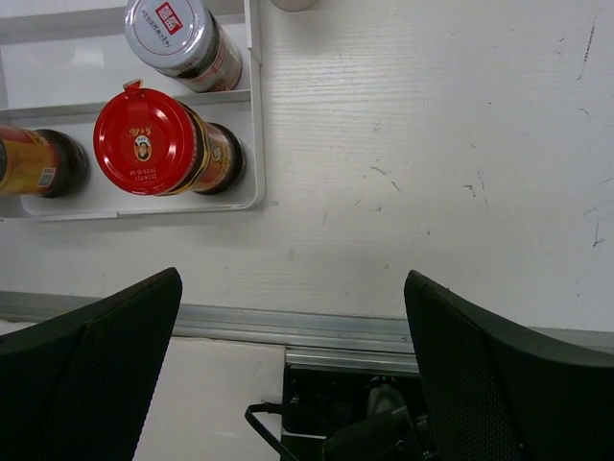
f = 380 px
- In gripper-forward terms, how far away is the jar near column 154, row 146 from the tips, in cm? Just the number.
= 10.5
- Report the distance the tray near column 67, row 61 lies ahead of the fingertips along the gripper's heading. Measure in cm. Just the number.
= 28.2
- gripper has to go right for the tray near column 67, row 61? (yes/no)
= No
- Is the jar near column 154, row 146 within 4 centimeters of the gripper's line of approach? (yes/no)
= No
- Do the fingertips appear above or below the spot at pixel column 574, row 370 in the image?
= Above
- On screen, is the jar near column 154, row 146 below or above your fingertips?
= Above
